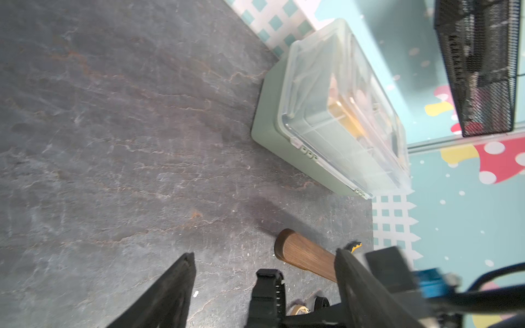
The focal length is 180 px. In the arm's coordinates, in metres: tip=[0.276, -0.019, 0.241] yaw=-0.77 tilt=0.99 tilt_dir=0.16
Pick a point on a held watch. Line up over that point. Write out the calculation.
Held watch: pixel (268, 293)
Where the gripper would land: (155, 231)
Error right in the picture: about 0.088 m
Error up in the picture: about -0.057 m
Picture right, in the arm's axes = (cos(yaw), sin(yaw)) = (cos(-0.77), sin(-0.77)) = (0.718, -0.696)
Picture up, in the arm's axes = (-sin(yaw), cos(yaw)) = (0.696, 0.718)
Move = error right * picture right + error up * picture up = 0.088 * (0.718, -0.696) + (-0.057) * (0.696, 0.718) = (0.024, -0.102) m
Target = tip + move = (0.276, -0.019) + (0.024, -0.102) = (0.300, -0.121) m
Distance to move = sqrt(0.024^2 + (-0.102)^2) = 0.105 m
Already lined up (within 0.02 m)? 0.105 >= 0.02, so no
